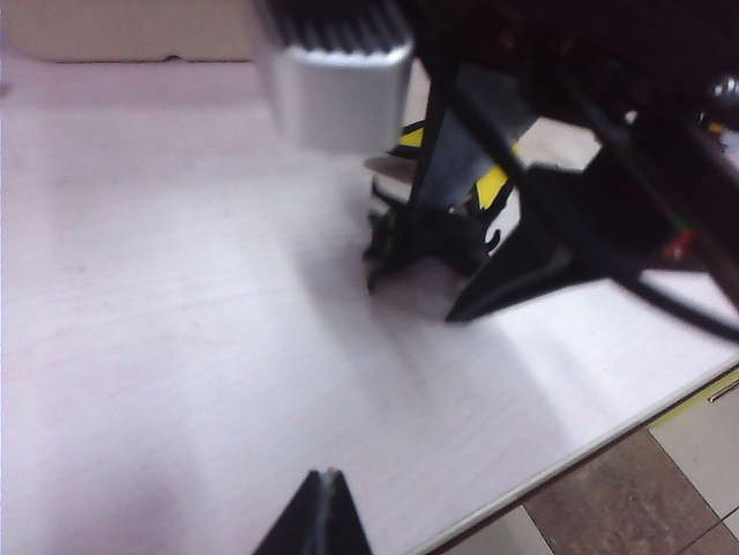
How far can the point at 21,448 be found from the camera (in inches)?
5.92

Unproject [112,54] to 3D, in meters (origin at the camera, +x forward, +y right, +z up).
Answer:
(0.257, -0.130, 0.109)

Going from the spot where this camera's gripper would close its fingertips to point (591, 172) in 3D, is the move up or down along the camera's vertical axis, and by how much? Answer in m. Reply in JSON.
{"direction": "up", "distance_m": 0.062}

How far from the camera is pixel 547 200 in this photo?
4.73 inches

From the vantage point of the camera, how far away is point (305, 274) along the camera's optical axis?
199 mm

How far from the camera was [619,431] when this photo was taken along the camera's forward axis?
0.175 metres

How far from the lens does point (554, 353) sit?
19.0cm

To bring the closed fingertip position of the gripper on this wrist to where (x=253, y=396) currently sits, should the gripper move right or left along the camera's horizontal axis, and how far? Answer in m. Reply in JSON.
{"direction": "left", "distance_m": 0.031}

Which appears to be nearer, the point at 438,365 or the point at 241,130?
the point at 438,365

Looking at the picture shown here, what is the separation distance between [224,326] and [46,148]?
0.120 m

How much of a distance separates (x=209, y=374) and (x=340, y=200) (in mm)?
92

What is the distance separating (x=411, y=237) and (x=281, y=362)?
6.5 cm

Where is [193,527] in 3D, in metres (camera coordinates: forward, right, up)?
(0.143, -0.051, -0.068)

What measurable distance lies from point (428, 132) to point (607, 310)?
0.098 metres

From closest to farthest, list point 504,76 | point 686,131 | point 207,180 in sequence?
point 686,131 < point 504,76 < point 207,180

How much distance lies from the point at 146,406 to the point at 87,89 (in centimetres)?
16.8

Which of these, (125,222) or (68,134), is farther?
(68,134)

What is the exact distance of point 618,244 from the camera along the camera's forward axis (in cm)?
11.1

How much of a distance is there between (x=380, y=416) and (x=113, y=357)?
0.289 feet

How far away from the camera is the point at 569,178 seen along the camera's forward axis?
0.117 metres

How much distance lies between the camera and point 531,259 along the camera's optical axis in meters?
0.146

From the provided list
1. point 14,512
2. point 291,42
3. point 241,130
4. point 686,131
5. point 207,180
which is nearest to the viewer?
point 291,42

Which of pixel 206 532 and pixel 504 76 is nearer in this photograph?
pixel 206 532

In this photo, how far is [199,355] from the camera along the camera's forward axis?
0.174 metres

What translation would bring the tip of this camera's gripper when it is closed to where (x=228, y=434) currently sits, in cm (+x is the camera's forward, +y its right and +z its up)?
(6.5, -3.7, -0.9)

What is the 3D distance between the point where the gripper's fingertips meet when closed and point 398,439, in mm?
72

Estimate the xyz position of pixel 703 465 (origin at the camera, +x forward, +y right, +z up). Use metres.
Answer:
(0.970, 0.599, -0.344)
